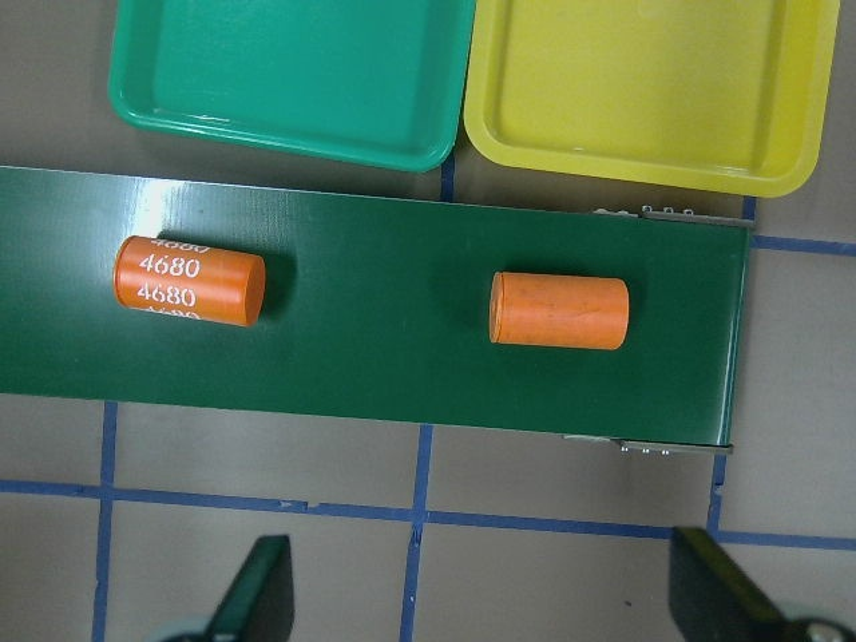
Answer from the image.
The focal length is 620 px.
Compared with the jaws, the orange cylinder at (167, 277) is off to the left.
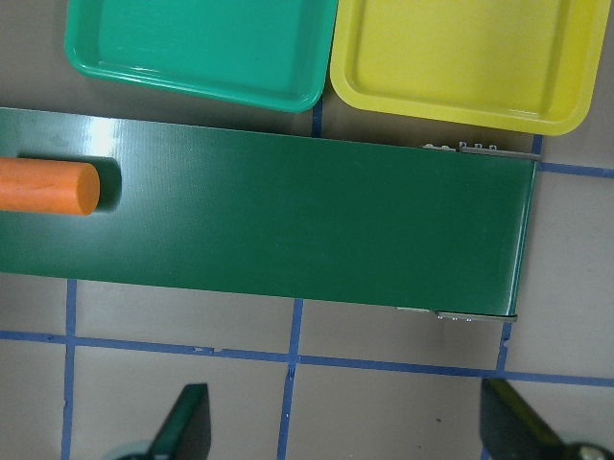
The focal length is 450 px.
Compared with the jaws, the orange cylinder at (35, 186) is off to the left.
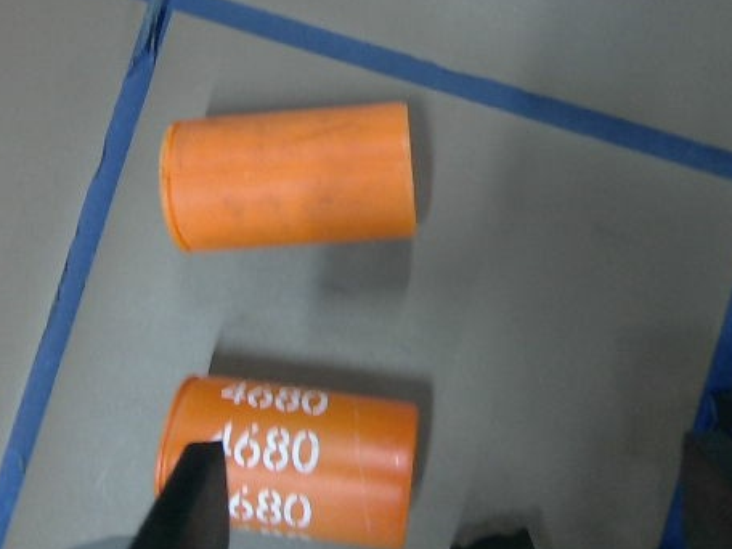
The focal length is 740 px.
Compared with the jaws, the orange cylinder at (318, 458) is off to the left.
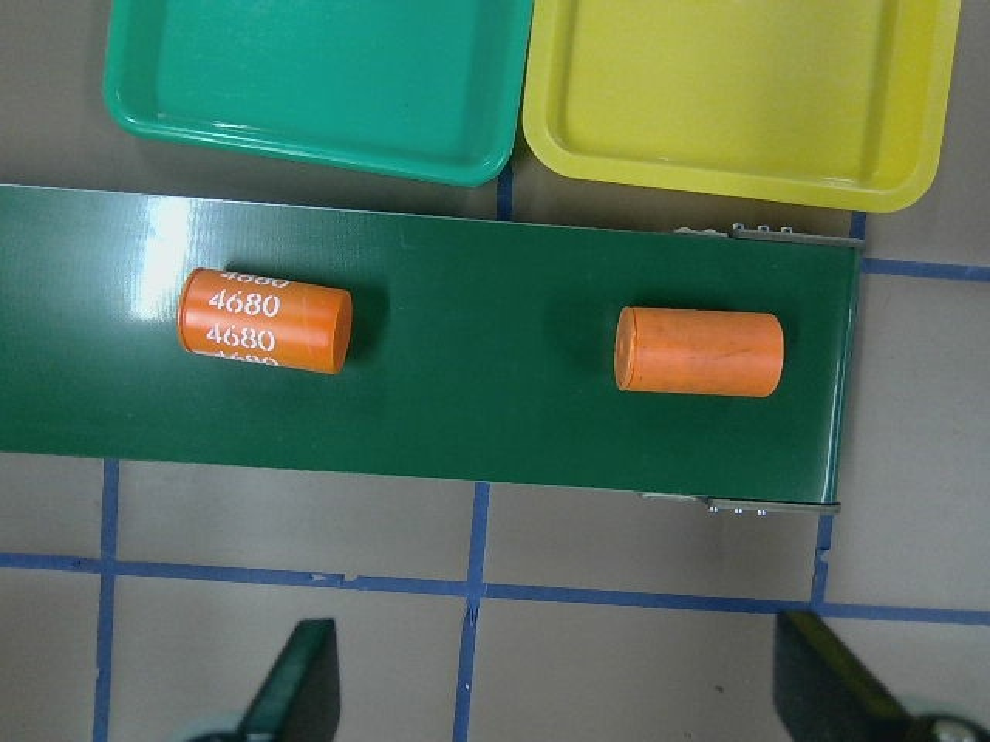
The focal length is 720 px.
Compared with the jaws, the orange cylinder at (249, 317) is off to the left.
